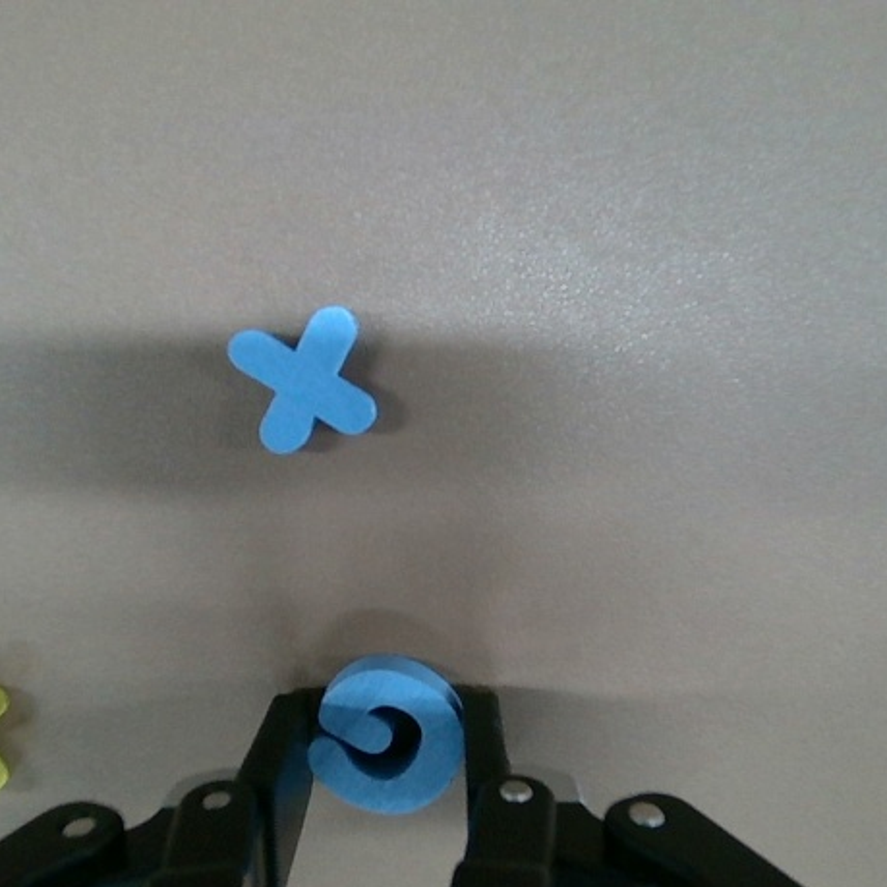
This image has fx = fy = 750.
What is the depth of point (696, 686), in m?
0.157
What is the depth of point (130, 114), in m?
0.138
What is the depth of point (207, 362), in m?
0.146
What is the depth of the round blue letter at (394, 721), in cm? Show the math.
True span ~ 3.1 cm
Endpoints: (372, 810), (411, 660)
Span in pixels = sqrt((411 - 372)**2 + (810 - 660)**2) = 155 px
Depth = focal length * true span / span in pixels = 750 * 3.1 / 155 = 15.0 cm
